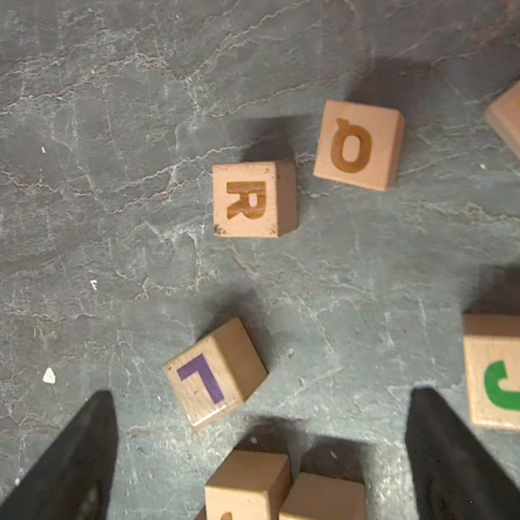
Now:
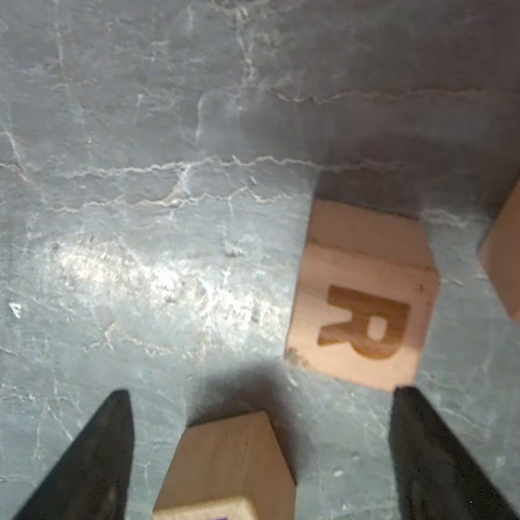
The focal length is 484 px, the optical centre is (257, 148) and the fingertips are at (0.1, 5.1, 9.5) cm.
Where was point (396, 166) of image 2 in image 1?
[276, 135]
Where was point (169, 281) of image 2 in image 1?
[173, 240]
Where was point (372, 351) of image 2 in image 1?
[254, 214]
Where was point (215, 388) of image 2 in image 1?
[207, 309]
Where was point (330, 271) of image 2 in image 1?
[225, 175]
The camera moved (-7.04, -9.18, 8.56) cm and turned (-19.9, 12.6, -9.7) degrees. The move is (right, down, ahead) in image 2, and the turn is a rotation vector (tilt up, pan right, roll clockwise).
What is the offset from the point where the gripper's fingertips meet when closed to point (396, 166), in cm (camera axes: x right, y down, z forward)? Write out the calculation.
Same point in image 1: (276, 135)
Lens distortion: small
With the camera's turn undone = (276, 135) rotated by (19.9, -12.6, 9.7) degrees = (183, -49)
Shift in y = -49 − 166 = -215 px
Pixels from centre = -49 − 148 = -197 px
Depth = (focal length × move down − pixels from centre × move ahead) ÷ shift = (484 × (-9.18) − (-197) × 8.56) ÷ (-215) = (-4443.12 − (-1686.32)) ÷ (-215) = -2756.8 ÷ (-215) = 12.8 cm
Right of the camera = (x − centre x) × depth ÷ focal length = (396 − 257) × 12.8 ÷ 484 = 3.7 cm
Down from the camera = (y − centre y) × depth ÷ focal length = (166 − 148) × 12.8 ÷ 484 = 0.5 cm
Offset = (right, down, depth) − fingertips = (3.7, 0.5, 12.8) − (0.1, 5.1, 9.5) = (3.6, -4.6, 3.3) cm
Between the fingers? no
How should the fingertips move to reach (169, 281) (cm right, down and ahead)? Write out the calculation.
Same point in image 1: (173, 240)
Lens distortion: small
With the camera's turn undone = (173, 240) rotated by (19.9, -12.6, 9.7) degrees = (56, 44)
Shift in y = 44 − 281 = -237 px
Pixels from centre = 44 − 148 = -104 px
Depth = (focal length × move down − pixels from centre × move ahead) ÷ shift = (484 × (-9.18) − (-104) × 8.56) ÷ (-237) = (-4443.12 − (-890.24)) ÷ (-237) = -3552.88 ÷ (-237) = 15.0 cm
Right of the camera ≈ -2.7 cm
Down from the camera ≈ 3.9 cm
Offset = (right, down, depth) − fingertips = (-2.7, 3.9, 15.0) − (0.1, 5.1, 9.5) = (-2.8, -1.2, 5.5) cm
Between the fingers? no
